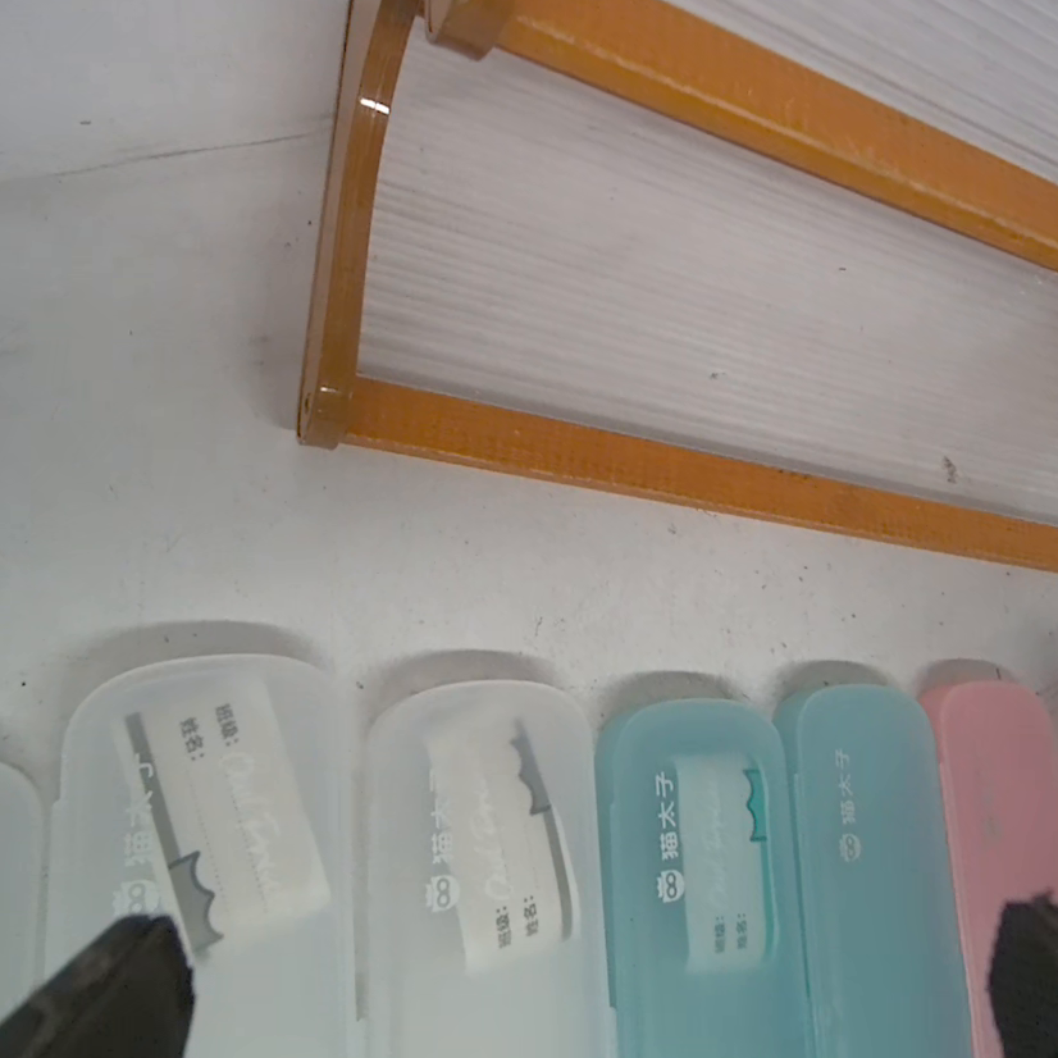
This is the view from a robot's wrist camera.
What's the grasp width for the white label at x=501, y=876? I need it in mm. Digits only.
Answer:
44
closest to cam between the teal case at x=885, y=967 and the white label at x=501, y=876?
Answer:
white label
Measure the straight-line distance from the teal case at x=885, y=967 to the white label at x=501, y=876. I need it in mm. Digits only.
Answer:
160
